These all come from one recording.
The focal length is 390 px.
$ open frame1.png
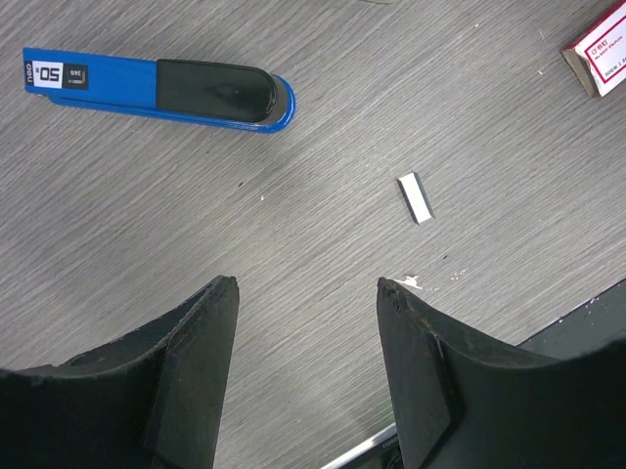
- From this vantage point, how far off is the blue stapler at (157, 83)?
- 0.195 m
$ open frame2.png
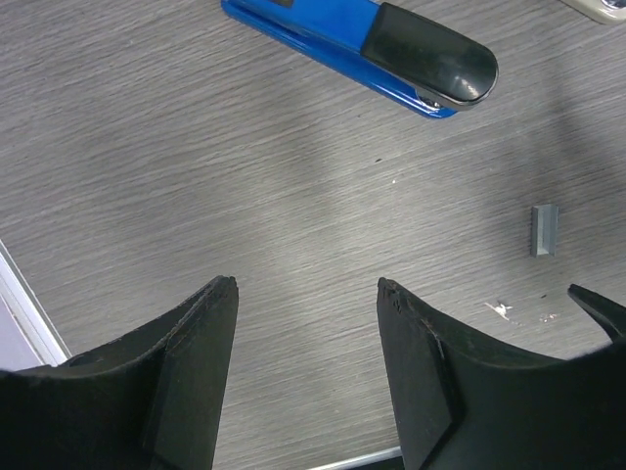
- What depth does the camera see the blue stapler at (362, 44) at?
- 0.178 m
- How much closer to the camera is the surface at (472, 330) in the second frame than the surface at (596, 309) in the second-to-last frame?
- 0.209 m
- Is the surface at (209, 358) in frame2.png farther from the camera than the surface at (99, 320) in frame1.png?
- No
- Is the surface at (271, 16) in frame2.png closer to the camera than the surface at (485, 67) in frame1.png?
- Yes
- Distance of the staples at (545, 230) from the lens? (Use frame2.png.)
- 0.255 m
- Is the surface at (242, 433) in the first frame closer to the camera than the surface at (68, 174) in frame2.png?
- No
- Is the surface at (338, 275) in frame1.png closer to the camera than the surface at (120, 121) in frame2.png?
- No
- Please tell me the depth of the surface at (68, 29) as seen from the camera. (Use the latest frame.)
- 0.223 m
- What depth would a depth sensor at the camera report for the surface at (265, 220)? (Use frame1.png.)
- 0.270 m
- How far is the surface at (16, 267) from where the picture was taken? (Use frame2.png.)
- 0.270 m
